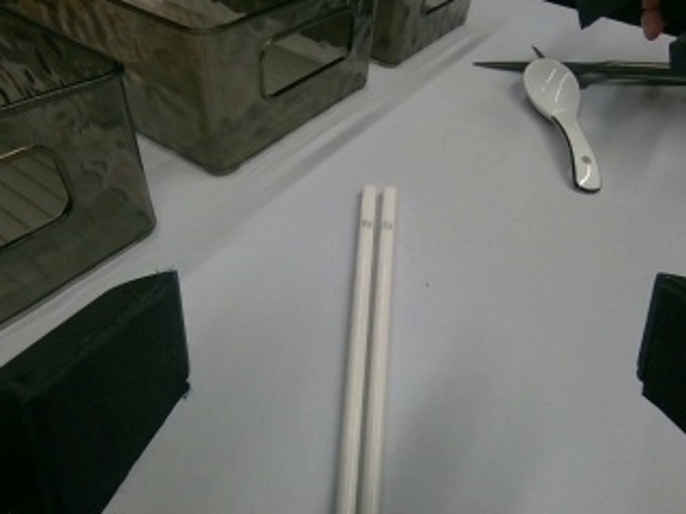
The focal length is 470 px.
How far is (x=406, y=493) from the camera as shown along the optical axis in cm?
14.7

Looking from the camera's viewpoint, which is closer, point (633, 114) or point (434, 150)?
point (434, 150)

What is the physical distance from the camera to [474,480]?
0.150m

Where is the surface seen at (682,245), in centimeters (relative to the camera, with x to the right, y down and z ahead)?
(18.4, -0.6, 23.9)

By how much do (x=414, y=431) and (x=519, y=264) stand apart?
0.336ft

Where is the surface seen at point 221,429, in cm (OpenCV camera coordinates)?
(-4.0, 5.8, 15.8)

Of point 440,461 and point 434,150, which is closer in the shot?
point 440,461

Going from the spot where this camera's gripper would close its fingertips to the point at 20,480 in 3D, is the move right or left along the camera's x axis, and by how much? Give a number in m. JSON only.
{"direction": "left", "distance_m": 0.054}

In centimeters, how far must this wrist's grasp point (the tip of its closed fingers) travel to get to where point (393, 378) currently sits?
7.4

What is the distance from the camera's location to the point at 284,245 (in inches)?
8.62

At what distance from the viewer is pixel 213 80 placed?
8.36 inches

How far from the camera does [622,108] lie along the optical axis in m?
0.345

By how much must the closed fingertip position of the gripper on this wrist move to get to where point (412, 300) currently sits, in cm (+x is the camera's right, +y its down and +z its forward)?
(1.3, 1.3, 8.9)

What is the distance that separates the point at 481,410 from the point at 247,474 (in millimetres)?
84

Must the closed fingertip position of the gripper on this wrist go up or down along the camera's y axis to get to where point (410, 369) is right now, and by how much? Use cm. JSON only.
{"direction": "down", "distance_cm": 3.7}

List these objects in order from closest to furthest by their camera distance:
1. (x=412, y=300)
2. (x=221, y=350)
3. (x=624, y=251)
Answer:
(x=221, y=350) < (x=412, y=300) < (x=624, y=251)

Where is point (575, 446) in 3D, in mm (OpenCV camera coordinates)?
(83, 67, 160)

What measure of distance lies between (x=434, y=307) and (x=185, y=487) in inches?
4.50

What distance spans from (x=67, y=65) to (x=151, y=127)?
6.5cm

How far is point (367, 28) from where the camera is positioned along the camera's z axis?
0.970 feet

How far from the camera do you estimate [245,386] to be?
6.66 inches

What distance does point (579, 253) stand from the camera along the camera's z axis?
229 millimetres

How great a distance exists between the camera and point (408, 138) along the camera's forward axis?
0.291 metres

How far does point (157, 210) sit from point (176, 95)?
56 mm

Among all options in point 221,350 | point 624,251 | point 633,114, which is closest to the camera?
point 221,350

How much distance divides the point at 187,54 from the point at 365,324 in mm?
140
